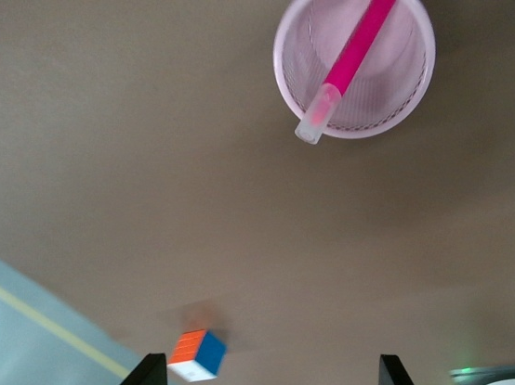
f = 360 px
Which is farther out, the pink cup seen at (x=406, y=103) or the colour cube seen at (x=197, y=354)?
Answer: The colour cube.
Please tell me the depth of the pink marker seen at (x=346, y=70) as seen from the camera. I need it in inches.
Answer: I'd say 8.9 in.
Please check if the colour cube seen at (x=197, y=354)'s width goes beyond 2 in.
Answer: yes
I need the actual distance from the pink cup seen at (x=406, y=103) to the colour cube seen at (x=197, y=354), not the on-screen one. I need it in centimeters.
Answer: It comes to 52.4 cm.
